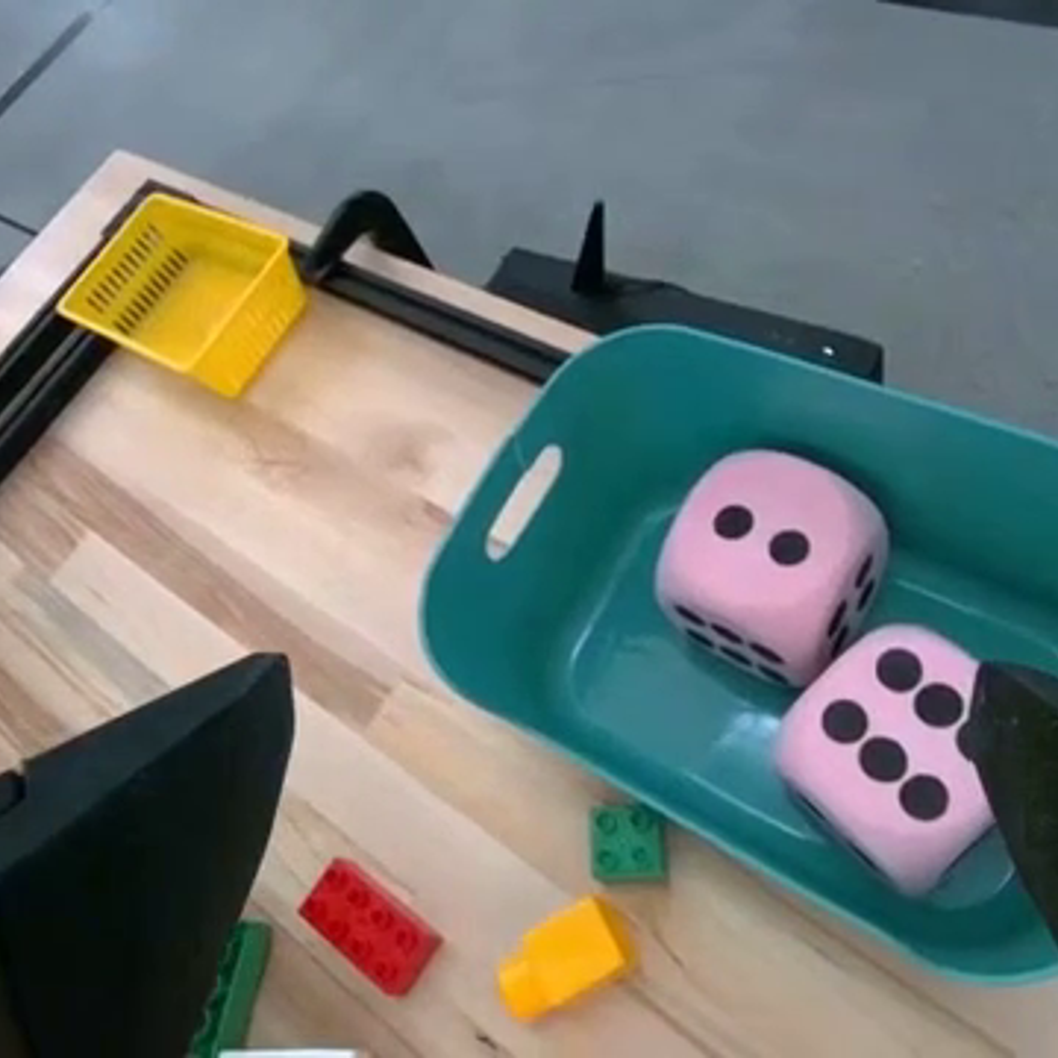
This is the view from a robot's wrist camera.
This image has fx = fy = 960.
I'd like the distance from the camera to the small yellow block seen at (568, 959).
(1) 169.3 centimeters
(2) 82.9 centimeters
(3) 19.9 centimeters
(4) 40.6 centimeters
(4)
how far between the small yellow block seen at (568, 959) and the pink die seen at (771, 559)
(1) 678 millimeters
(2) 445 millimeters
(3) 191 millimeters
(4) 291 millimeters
(3)
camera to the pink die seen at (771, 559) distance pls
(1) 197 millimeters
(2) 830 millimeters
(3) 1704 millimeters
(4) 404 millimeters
(4)
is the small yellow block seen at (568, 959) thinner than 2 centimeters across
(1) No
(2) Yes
(1)
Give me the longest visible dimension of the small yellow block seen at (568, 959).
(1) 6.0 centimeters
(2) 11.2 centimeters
(1)
